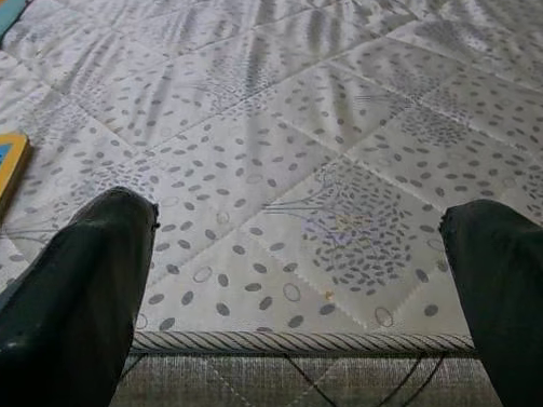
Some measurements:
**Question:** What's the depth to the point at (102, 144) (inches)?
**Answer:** approx. 12.5 inches

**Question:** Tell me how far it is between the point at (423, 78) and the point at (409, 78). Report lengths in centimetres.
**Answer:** approx. 1.3 centimetres

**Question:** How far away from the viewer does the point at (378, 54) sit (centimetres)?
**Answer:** approx. 42.2 centimetres

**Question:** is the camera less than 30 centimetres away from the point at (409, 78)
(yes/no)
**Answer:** no

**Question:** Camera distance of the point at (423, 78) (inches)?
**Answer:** approx. 15.4 inches

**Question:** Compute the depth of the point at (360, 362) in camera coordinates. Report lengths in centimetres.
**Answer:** approx. 21.5 centimetres

